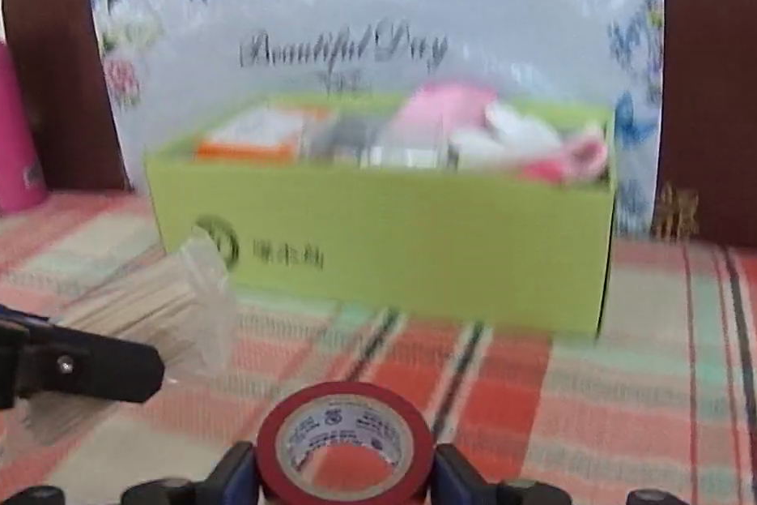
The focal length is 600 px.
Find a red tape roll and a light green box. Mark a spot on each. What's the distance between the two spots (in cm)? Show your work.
Red tape roll: at (333, 412), depth ≈ 14.0 cm
Light green box: at (491, 248), depth ≈ 29.7 cm
Offset across the image ≈ 9.5 cm
Depth offset = 29.7 - 14.0 = 15.7 cm
Distance = sqrt(offset across the image^2 + depth offset^2) = sqrt(9.5^2 + 15.7^2) = 18.4 cm
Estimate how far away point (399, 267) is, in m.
0.327
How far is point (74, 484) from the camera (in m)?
0.254
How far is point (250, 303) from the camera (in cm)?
36.9
